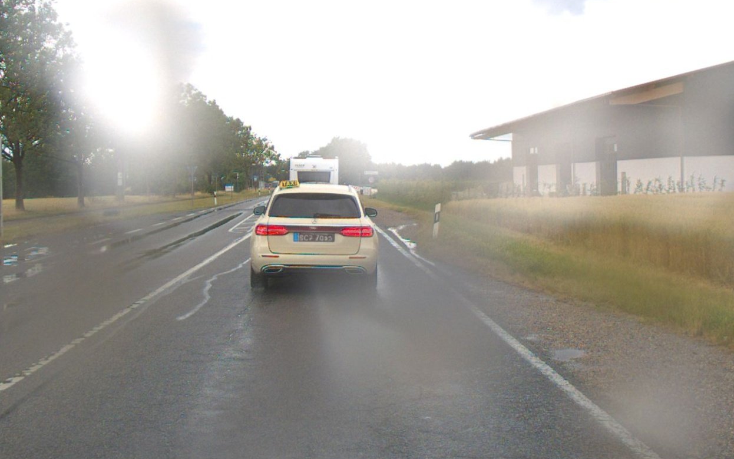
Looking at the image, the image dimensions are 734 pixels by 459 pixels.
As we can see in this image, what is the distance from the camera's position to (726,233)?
17.3 m

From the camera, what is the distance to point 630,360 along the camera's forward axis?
29.1 feet

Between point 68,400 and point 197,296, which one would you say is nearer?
point 68,400

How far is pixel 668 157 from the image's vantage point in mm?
66415

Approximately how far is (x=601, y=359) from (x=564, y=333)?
1302 mm

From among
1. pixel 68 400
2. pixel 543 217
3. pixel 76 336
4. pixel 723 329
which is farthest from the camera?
pixel 543 217

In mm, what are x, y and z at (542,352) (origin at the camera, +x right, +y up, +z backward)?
(1613, -1079, -8897)

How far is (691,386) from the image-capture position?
7.68m

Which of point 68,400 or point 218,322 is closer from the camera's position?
point 68,400

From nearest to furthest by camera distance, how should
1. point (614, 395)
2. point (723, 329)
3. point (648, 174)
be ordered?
point (614, 395), point (723, 329), point (648, 174)

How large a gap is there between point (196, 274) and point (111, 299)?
3258mm

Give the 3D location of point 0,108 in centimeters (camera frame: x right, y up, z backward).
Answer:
(-1598, 504, -4075)

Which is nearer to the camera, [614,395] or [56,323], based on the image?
[614,395]

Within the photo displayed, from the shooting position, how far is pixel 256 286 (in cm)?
1278

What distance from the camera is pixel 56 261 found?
19971 millimetres

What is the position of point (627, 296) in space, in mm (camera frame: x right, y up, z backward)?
(3512, -851, -13045)

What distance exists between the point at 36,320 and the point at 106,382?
13.0ft

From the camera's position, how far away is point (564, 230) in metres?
28.2

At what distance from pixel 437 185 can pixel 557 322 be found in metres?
52.4

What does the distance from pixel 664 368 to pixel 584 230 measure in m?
18.1

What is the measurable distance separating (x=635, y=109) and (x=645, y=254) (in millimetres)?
53787

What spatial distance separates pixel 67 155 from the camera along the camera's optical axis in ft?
200

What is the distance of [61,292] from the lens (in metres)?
13.4
